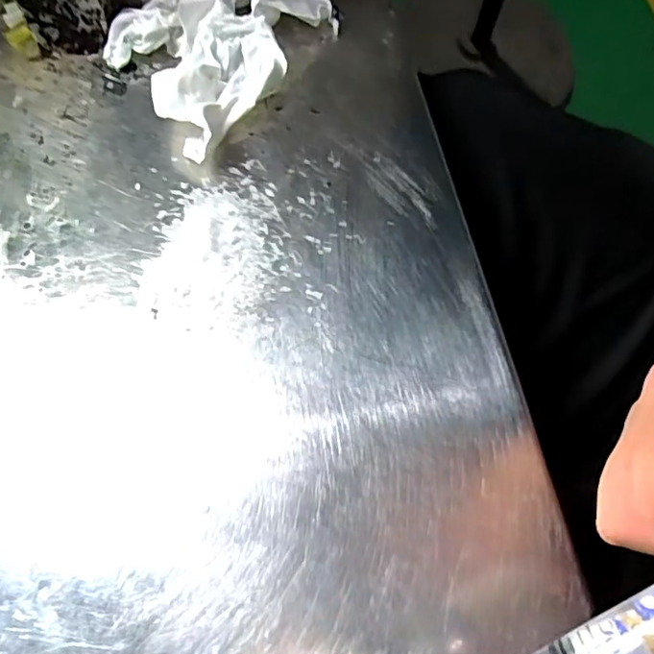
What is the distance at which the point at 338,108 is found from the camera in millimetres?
296

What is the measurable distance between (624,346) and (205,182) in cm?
25.7

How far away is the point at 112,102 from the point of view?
295 millimetres

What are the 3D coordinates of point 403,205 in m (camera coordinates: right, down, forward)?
(0.036, -0.057, 0.279)

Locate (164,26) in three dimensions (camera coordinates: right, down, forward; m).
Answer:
(-0.082, -0.150, 0.293)

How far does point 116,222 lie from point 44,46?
0.111 meters

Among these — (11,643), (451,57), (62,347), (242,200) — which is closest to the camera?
(11,643)

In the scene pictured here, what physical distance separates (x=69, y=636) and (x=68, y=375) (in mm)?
105

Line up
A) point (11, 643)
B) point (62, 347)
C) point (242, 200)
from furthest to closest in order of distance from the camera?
point (242, 200) > point (62, 347) > point (11, 643)

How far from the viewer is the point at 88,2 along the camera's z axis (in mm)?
285

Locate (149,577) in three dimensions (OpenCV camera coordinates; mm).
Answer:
(-69, 97, 215)

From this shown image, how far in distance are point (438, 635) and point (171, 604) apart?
10.1 cm

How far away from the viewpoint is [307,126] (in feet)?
0.962

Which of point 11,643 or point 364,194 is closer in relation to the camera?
point 11,643

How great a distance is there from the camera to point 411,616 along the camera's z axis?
0.215 m

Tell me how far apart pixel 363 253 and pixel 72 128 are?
0.160 metres

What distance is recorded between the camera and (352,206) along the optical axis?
27.6 centimetres

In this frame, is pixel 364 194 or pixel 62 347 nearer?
pixel 62 347

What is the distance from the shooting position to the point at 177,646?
0.676 ft

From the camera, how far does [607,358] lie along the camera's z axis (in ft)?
1.158

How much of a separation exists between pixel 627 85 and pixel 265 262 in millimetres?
1173

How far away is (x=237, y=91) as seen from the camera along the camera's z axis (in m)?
0.290

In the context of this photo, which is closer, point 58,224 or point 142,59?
point 58,224
